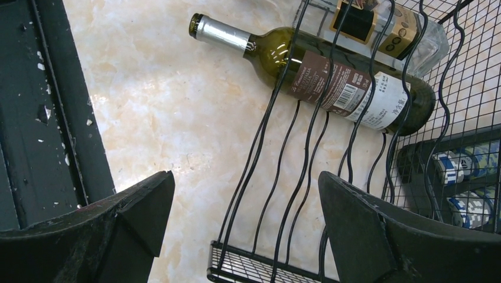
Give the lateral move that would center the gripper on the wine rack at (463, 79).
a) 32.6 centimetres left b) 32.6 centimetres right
b)
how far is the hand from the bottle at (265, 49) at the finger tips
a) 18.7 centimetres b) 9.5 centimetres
a)
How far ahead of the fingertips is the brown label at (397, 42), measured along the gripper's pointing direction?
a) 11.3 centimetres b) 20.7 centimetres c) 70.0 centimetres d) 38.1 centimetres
b)
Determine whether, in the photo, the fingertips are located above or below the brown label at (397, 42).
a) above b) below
b)
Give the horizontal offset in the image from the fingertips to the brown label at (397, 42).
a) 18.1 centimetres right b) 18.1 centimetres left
a)
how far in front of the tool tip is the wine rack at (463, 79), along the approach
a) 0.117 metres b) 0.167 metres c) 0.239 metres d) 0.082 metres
c)
